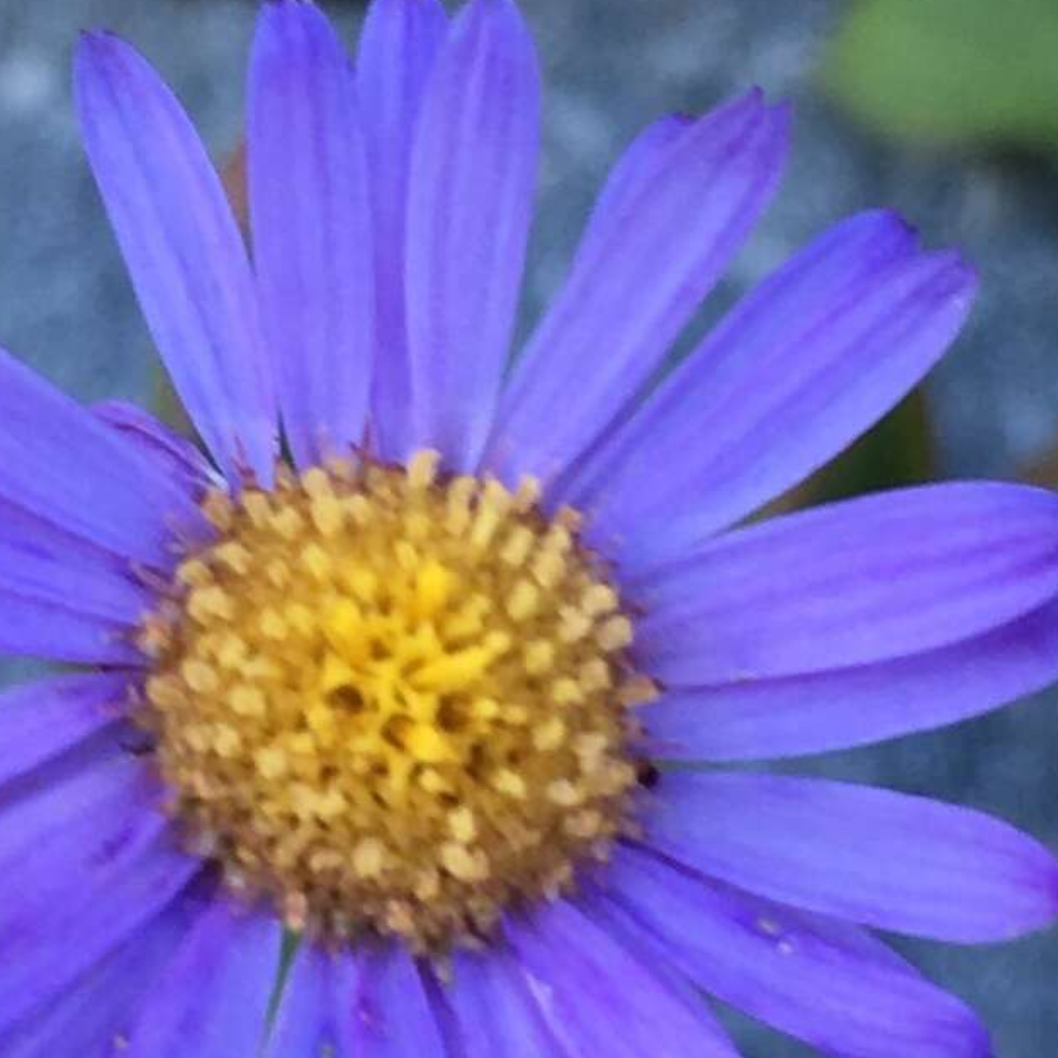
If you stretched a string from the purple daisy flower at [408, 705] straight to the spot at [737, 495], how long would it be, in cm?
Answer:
roughly 1.0 centimeters
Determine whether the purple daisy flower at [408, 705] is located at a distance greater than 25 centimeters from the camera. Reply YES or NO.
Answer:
NO
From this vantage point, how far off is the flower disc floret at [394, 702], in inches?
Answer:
Its depth is about 4.6 inches.
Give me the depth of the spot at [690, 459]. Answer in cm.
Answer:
Depth: 11.9 centimeters.
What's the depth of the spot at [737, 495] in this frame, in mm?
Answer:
Close to 119 millimeters.
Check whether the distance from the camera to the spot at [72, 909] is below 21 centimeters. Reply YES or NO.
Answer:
YES
